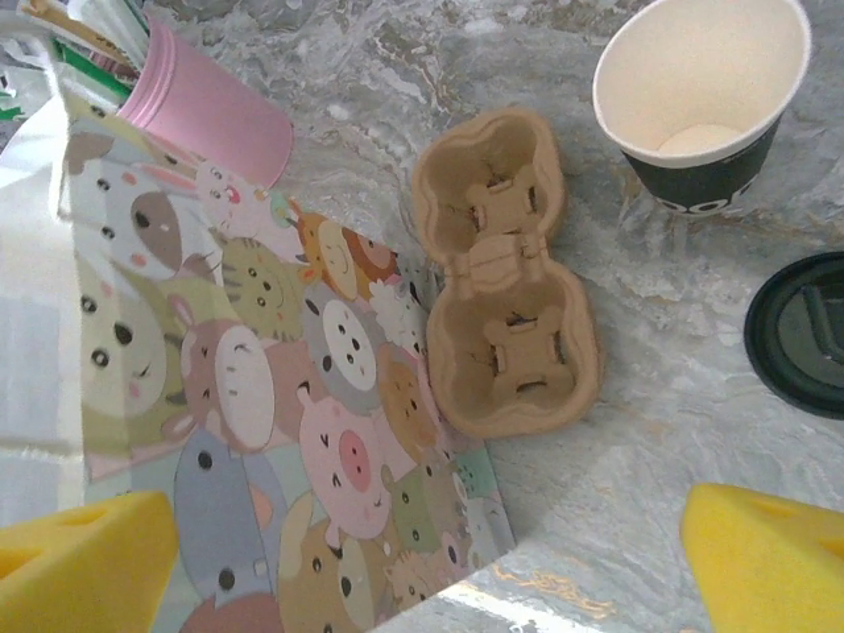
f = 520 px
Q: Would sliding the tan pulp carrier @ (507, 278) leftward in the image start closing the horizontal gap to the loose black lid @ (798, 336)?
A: no
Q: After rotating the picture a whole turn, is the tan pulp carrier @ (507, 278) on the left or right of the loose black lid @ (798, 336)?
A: left
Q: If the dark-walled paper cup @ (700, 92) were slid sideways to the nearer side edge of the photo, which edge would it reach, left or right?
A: right
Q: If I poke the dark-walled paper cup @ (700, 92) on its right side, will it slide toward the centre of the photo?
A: yes
